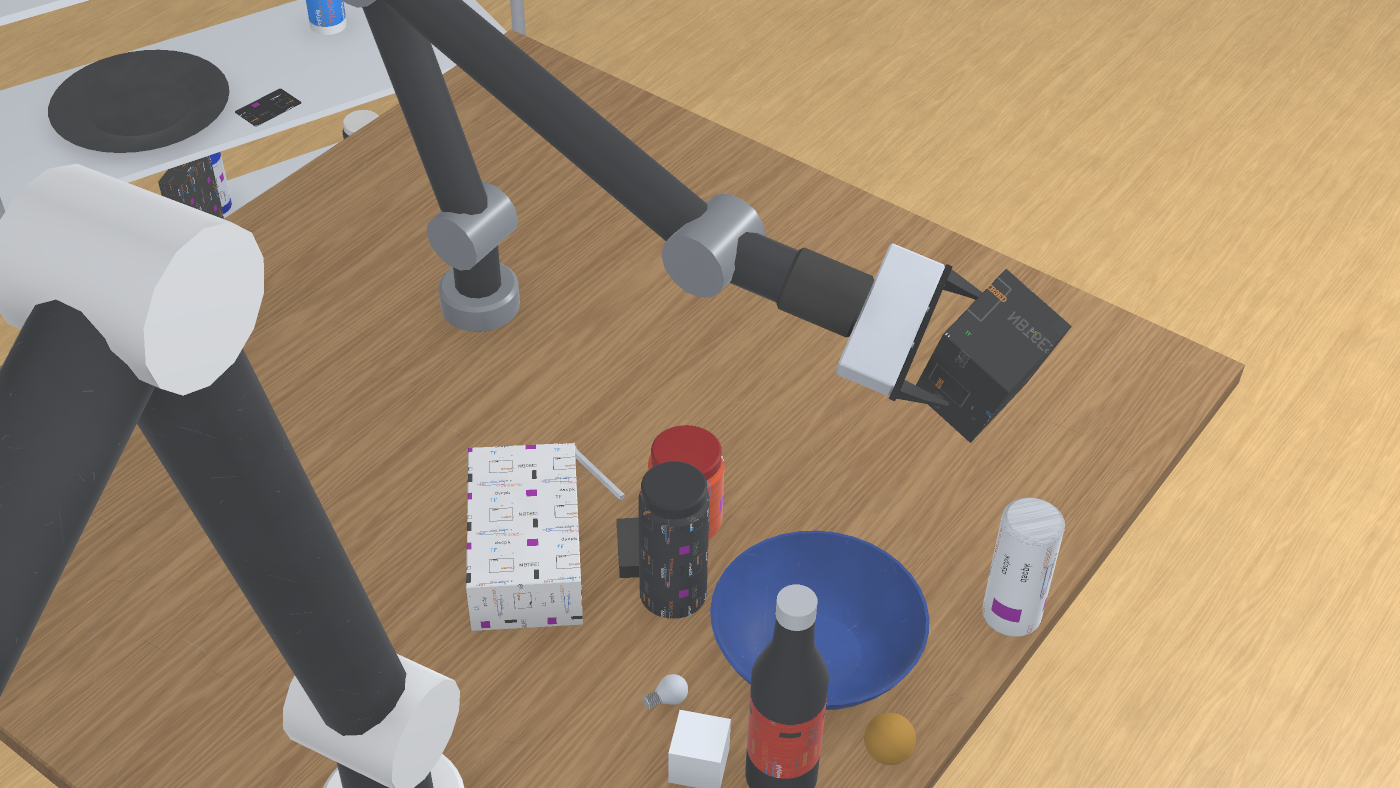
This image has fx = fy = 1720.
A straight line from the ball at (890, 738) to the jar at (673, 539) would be 0.24m long.
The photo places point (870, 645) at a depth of 1.51m.
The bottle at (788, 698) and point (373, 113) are 1.81m apart.
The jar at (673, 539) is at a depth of 1.45m.
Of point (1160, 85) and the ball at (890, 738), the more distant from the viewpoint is point (1160, 85).
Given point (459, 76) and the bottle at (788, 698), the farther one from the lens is point (459, 76).
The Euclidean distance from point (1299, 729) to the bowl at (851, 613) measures 0.95m.
